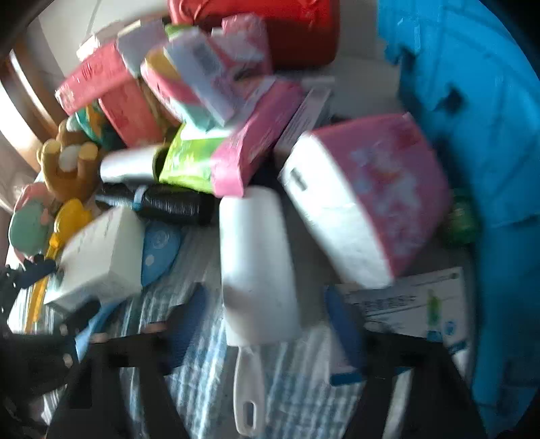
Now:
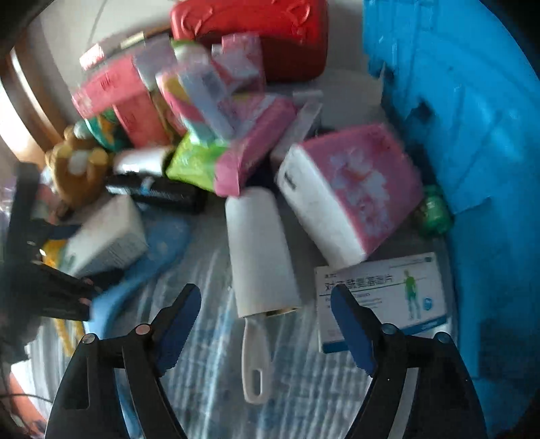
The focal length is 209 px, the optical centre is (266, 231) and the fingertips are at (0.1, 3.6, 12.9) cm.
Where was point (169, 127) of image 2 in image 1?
[161, 120]
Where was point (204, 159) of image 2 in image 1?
[197, 155]
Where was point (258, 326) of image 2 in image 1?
[253, 354]
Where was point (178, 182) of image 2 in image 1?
[169, 186]
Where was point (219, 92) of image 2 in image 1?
[214, 66]
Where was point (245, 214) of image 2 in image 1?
[244, 218]
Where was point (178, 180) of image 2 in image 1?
[169, 183]
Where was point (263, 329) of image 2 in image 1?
[259, 359]
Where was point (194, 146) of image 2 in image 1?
[185, 141]
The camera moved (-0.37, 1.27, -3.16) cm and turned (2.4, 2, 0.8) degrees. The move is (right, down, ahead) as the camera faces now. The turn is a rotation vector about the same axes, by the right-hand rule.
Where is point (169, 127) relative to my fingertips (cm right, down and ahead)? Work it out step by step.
Same point in image 1: (161, 120)
Lens distortion: too large to triangulate
Estimated depth ≈ 23.1 cm
Right of the camera ≈ -13.0 cm
Down from the camera ≈ -13.9 cm
From the fingertips = (right, down, depth) - fingertips = (-13.0, -13.9, 23.1) - (0.1, 3.6, 12.9) = (-13.1, -17.5, 10.2) cm
Would closing now pinch that exact spot? no
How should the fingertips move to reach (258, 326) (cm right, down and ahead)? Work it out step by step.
Same point in image 1: (253, 354)
Lens distortion: too large to triangulate
Estimated depth ≈ 14.1 cm
Right of the camera ≈ -0.6 cm
Down from the camera ≈ 6.9 cm
From the fingertips = (right, down, depth) - fingertips = (-0.6, 6.9, 14.1) - (0.1, 3.6, 12.9) = (-0.7, 3.3, 1.2) cm
Would closing now pinch that exact spot? no
